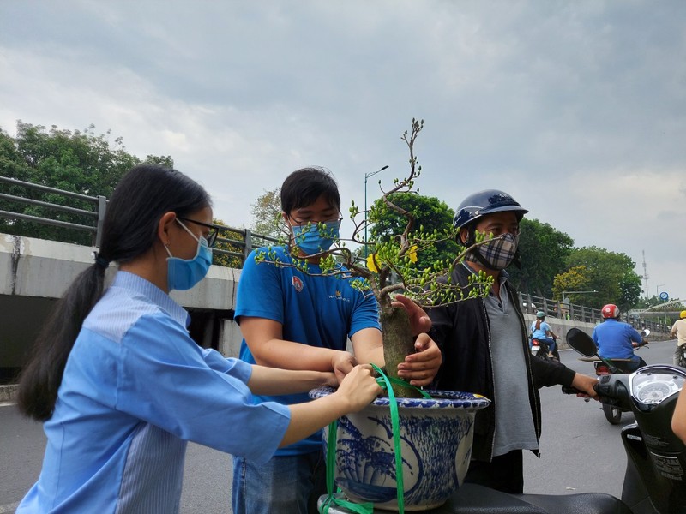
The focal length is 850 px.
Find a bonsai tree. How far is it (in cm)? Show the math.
Location: (394, 265)
Opposite edges: (402, 134), (418, 394)
Size in the image = sqrt((418 - 402)**2 + (394 - 134)**2) = 260 px
Physical size ~ 66.3 cm
Distance from the camera = focal length * physical size / size in the image = 850 * 66.3 / 260 = 216.8 cm
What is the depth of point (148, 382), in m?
1.793
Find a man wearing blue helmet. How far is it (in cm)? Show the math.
Location: (495, 346)
Opposite edges: (479, 192), (513, 493)
Size in the image = sqrt((513 - 479)**2 + (493 - 192)**2) = 303 px
Physical size ~ 91.0 cm
Distance from the camera = focal length * physical size / size in the image = 850 * 91.0 / 303 = 255.3 cm
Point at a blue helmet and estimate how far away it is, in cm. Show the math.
Location: (485, 206)
Opposite edges: (455, 212), (518, 203)
Size in the image = sqrt((518 - 455)**2 + (212 - 203)**2) = 64 px
Physical size ~ 19.9 cm
Distance from the camera = focal length * physical size / size in the image = 850 * 19.9 / 64 = 264.3 cm
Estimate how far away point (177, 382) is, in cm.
180.2
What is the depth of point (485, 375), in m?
2.489
